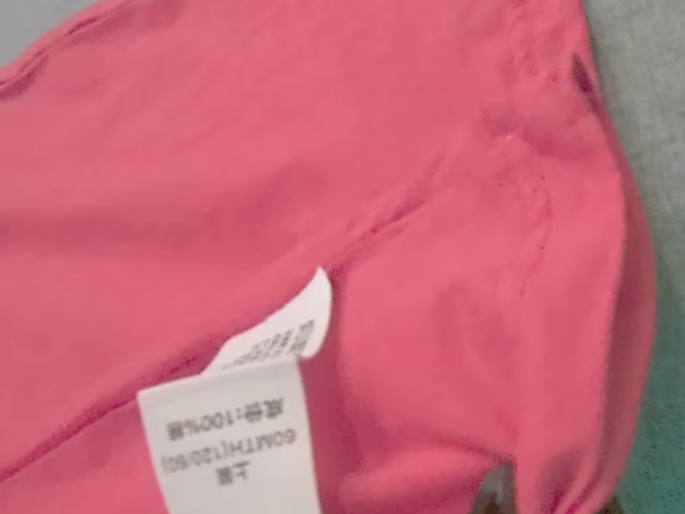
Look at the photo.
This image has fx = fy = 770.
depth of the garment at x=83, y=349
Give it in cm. 19.9 centimeters
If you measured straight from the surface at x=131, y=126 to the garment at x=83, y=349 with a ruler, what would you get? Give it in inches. 2.7 inches
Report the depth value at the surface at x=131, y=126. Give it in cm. 23.8 centimeters
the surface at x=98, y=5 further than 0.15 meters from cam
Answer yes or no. yes
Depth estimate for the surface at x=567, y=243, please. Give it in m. 0.124 meters
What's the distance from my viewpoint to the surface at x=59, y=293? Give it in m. 0.215 meters
